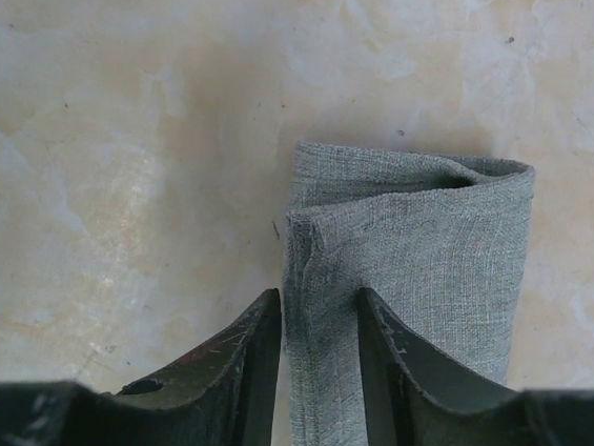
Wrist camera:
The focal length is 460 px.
Q1. Which of the spot at pixel x=471, y=114 and the spot at pixel x=107, y=114 is the camera farther from?
[A] the spot at pixel x=107, y=114
[B] the spot at pixel x=471, y=114
A1. [B] the spot at pixel x=471, y=114

Q2. Estimate how far from the lens the spot at pixel x=465, y=302 is.
[A] 16.3 centimetres
[B] 8.3 centimetres
A2. [A] 16.3 centimetres

Q3. Work out how far the spot at pixel x=116, y=350 is from the camera's viewpoint.
[A] 30.4 centimetres
[B] 15.5 centimetres
[C] 59.3 centimetres
A3. [B] 15.5 centimetres

Q4. What depth would a depth sensor at the camera report for the spot at pixel x=392, y=123?
[A] 3.6 centimetres
[B] 7.6 centimetres
[C] 16.1 centimetres
A4. [C] 16.1 centimetres

Q5. What is the Euclidean distance between the spot at pixel x=471, y=114 and the spot at pixel x=116, y=350?
[A] 31.0 centimetres
[B] 15.1 centimetres
[C] 7.4 centimetres
A5. [B] 15.1 centimetres

Q6. Compute the depth of the spot at pixel x=201, y=88 in camera coordinates.
[A] 14.7 centimetres
[B] 1.4 centimetres
[C] 3.1 centimetres
[D] 6.7 centimetres
A6. [A] 14.7 centimetres

Q7. How far into the scene is the spot at pixel x=360, y=421, counting from the camera?
[A] 9.0 centimetres
[B] 16.1 centimetres
A7. [B] 16.1 centimetres

